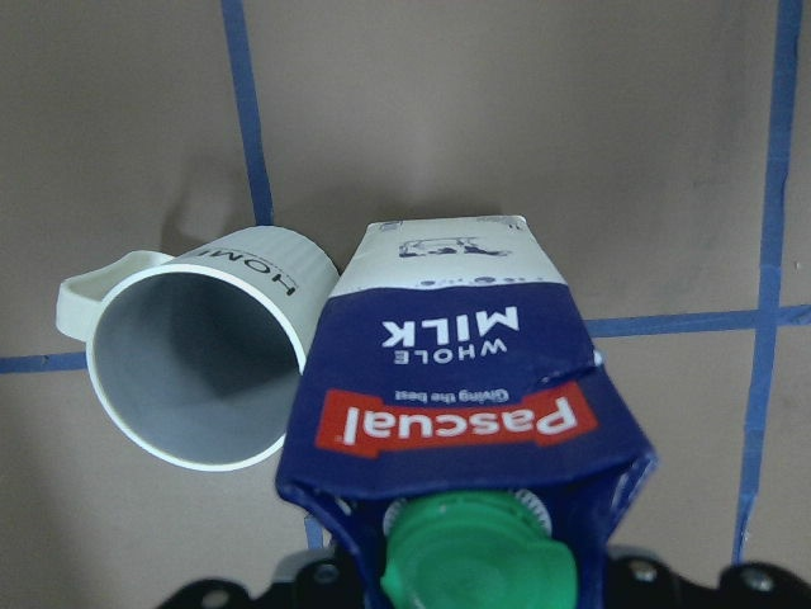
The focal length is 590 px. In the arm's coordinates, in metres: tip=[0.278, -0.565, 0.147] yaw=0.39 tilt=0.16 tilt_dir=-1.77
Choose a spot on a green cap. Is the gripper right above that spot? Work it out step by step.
Green cap: pixel (469, 552)
Spot straight below the gripper: (456, 345)
Error right in the picture ≈ 0.004 m
Error up in the picture ≈ 0.025 m (as if seen from straight overhead; perspective puts the point's pixel below the landing spot)
Picture right, in the arm's axes = (cos(yaw), sin(yaw)) = (cos(0.39), sin(0.39)) = (0.925, 0.380)
Picture up, in the arm's axes = (-sin(yaw), cos(yaw)) = (-0.380, 0.925)
Move = error right × picture right + error up × picture up = 0.004 × (0.925, 0.380) + 0.025 × (-0.380, 0.925) = (-0.006, 0.025) m
Goal = tip + move = (0.278, -0.565) + (-0.006, 0.025) = (0.272, -0.540) m
Length of the move = √((-0.006)² + 0.025²) = 0.026 m
Lined up (within 0.02 m)? 0.026 ≥ 0.02, so no
